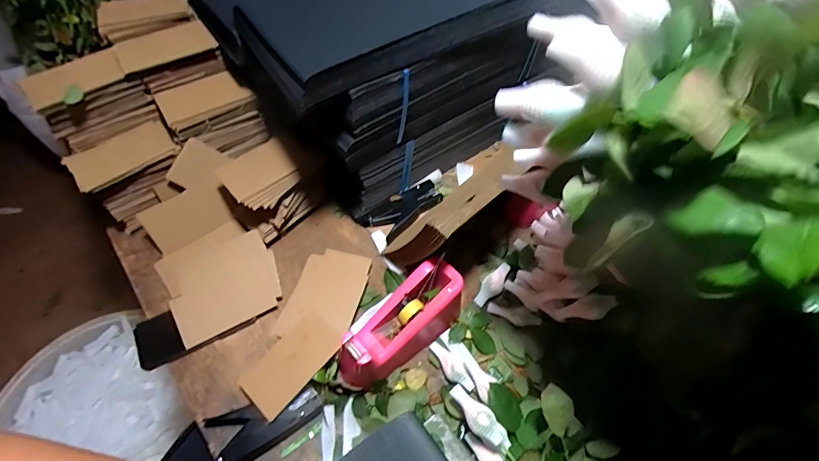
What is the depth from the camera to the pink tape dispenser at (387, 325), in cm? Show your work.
Opposite edges: (342, 384), (457, 270)
Real size across the view ~ 22.7 cm
Size in pixels = sqrt((457 - 342)**2 + (384 - 270)**2) = 162 px
Focal length ~ 400 px
Distance = focal length * real size / size in pixels = 400 * 22.7 / 162 = 56.0 cm
